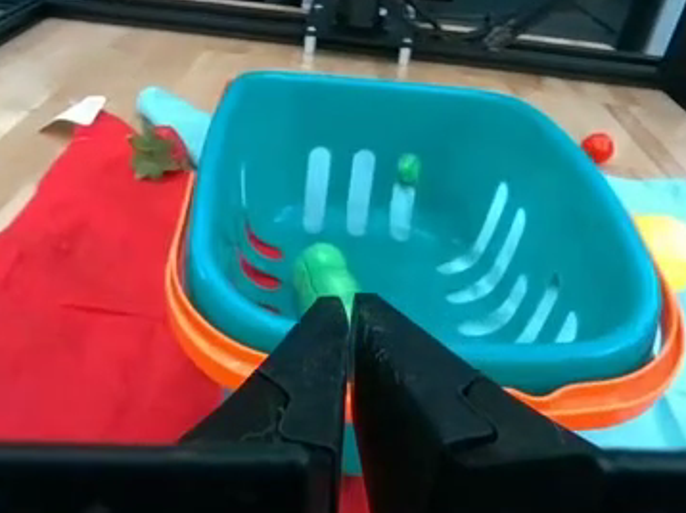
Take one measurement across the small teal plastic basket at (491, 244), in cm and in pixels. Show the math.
True span ≈ 15.6 cm
Edges: (196, 193), (652, 265)
Span in the image = √((652 − 196)² + (265 − 193)²) = 462 px
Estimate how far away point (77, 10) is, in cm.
70.7
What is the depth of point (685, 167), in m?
0.518
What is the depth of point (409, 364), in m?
0.075
